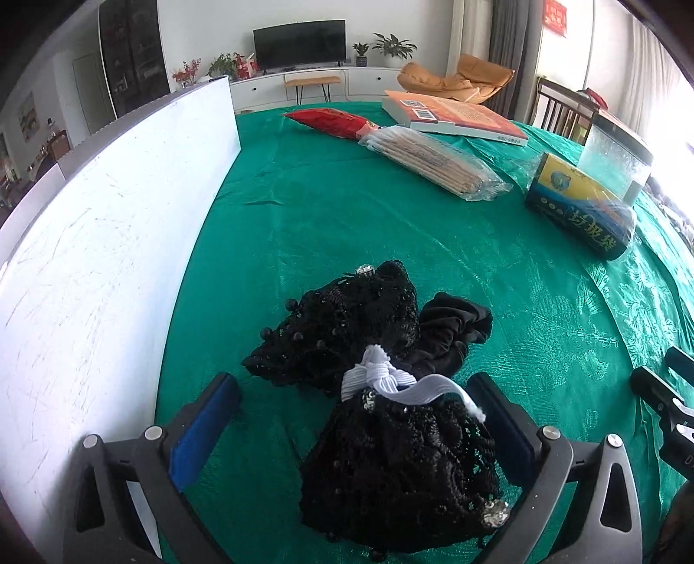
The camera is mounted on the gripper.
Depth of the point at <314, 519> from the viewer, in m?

0.067 metres

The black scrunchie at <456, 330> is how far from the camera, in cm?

9.9 centimetres

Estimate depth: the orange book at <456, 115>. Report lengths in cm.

28.9 centimetres

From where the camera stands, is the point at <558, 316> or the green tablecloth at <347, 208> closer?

the point at <558, 316>

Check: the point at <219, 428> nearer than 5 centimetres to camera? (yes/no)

no

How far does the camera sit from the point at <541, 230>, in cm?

17.7 centimetres

